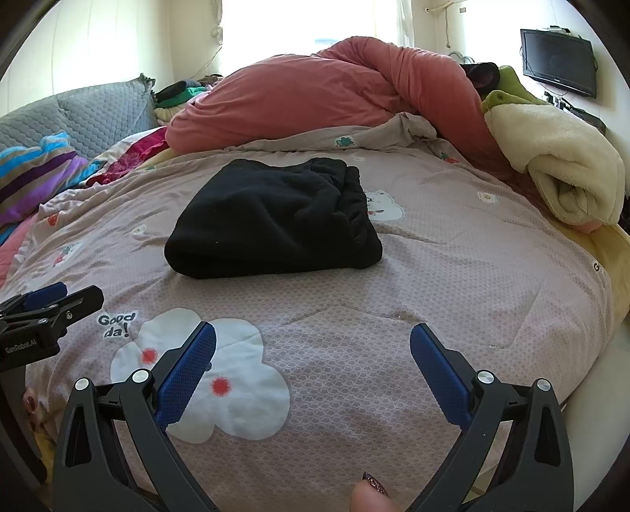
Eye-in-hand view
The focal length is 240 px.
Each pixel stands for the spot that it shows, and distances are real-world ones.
Any idea how far the spot at pixel x=195, y=312 is from the spot at pixel x=148, y=282? Reply in plain English.
Straight-line distance, the spot at pixel x=195, y=312 to the spot at pixel x=148, y=282: 3.5 inches.
Judge whether the spot at pixel x=195, y=312 lies more than 3 inches away from the camera. Yes or no?
Yes
How much is the distance from the spot at pixel x=121, y=366 to the spot at pixel x=226, y=406? Reply in plain English.
The distance of the spot at pixel x=121, y=366 from the spot at pixel x=226, y=406 is about 4.1 inches.
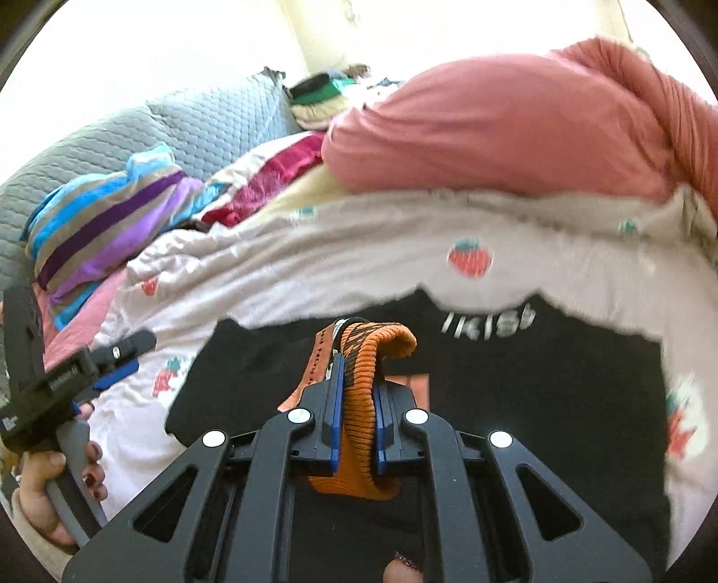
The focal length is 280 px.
Any idea how far the spot at pixel x=334, y=508 is from the spot at pixel x=245, y=131? Reply in plain English.
Straight-line distance, the spot at pixel x=334, y=508 to the spot at pixel x=245, y=131: 58.2 inches.
Judge whether the spot at pixel x=334, y=508 lies more than 4 inches away from the camera. Yes or no?
Yes
How much is the distance from the spot at pixel x=203, y=476 to the spot at pixel x=539, y=388? Reply in plain English.
The distance of the spot at pixel x=203, y=476 from the spot at pixel x=539, y=388 is about 8.7 inches.
